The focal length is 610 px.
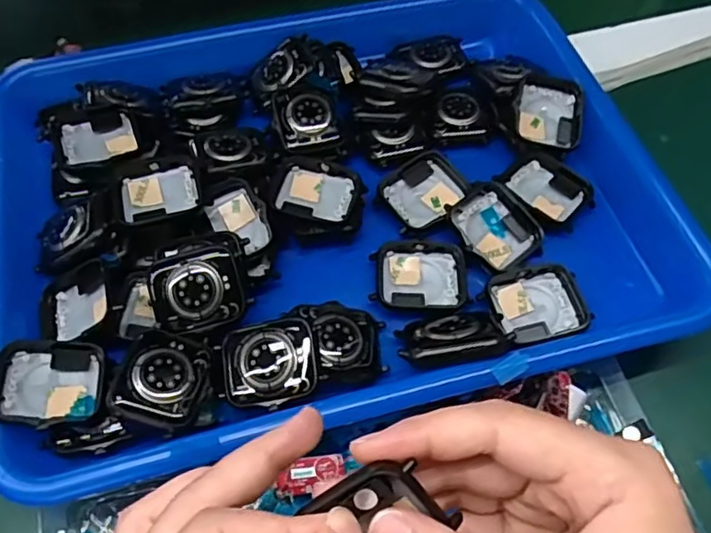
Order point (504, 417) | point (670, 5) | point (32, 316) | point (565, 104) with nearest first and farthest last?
point (504, 417)
point (32, 316)
point (565, 104)
point (670, 5)

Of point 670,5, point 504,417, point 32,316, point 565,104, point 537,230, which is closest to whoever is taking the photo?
point 504,417

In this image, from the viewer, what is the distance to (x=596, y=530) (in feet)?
0.558

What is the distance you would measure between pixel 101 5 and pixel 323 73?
2.952 ft

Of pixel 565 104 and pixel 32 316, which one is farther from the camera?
pixel 565 104

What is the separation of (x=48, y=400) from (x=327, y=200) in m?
0.157

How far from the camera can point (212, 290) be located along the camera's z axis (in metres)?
0.265

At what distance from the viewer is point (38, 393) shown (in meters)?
0.247

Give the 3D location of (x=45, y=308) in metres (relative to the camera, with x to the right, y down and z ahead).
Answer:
(-0.145, 0.020, 0.281)

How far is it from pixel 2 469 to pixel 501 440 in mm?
185

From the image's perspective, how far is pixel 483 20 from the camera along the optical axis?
39.5 cm

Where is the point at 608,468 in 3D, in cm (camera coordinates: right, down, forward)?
(6.9, 5.5, 17.0)

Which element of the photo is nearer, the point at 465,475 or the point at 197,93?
the point at 465,475

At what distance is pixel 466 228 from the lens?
0.311m

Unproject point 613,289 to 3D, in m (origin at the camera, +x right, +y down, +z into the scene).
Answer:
(0.125, 0.011, 0.305)

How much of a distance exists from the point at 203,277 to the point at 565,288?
0.170 m

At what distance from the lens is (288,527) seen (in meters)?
0.169

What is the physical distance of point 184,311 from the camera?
0.869 feet

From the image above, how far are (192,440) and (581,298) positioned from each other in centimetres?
18.6

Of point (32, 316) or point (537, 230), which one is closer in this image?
point (32, 316)

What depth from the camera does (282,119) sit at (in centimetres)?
32.8

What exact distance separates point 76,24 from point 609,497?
1166 millimetres

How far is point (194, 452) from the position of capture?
230mm
